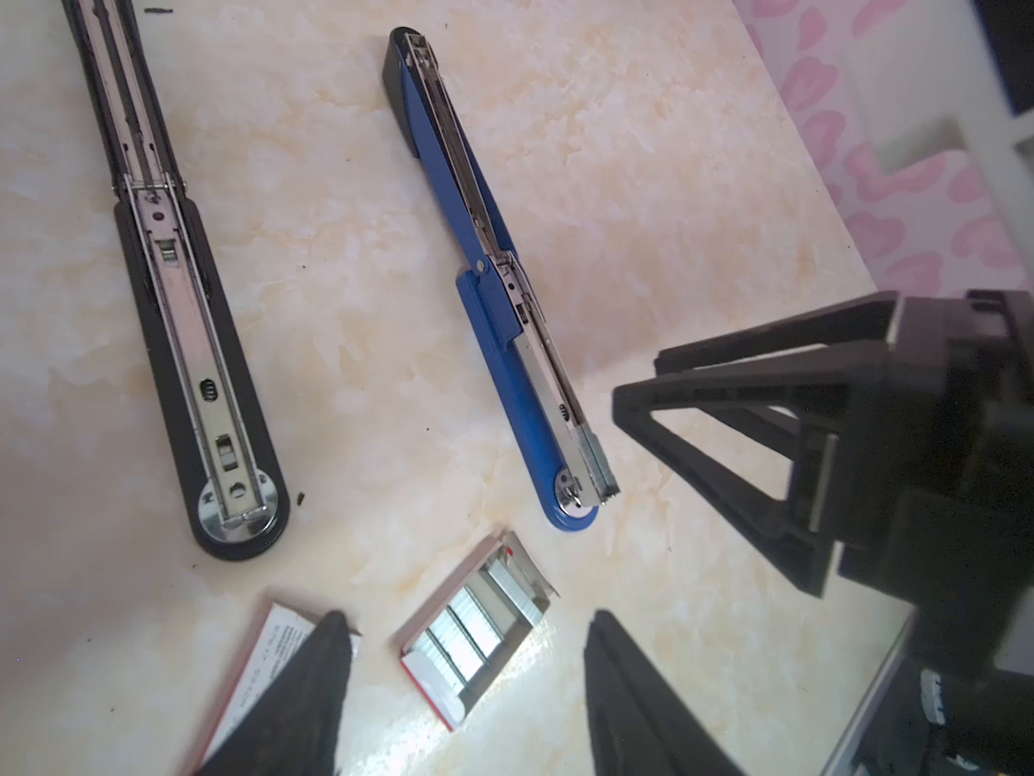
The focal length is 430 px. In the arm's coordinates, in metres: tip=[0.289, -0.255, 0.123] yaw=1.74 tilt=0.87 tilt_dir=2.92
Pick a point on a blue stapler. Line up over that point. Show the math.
Blue stapler: at (570, 473)
Spot straight below the gripper: (355, 590)
Offset right in the picture ≈ 0.104 m
Offset up in the picture ≈ 0.050 m
Picture right, in the arm's axes = (cos(yaw), sin(yaw)) = (cos(1.74), sin(1.74)) = (-0.168, 0.986)
Picture up, in the arm's axes = (-sin(yaw), cos(yaw)) = (-0.986, -0.168)
Move = offset right * picture right + offset up * picture up = 0.104 * (-0.168, 0.986) + 0.050 * (-0.986, -0.168) = (-0.067, 0.094) m
Target = tip + move = (0.289, -0.255) + (-0.067, 0.094) = (0.222, -0.161) m
Length of the move = sqrt((-0.067)^2 + 0.094^2) = 0.115 m
Already lined up (within 0.02 m)? 0.115 >= 0.02, so no
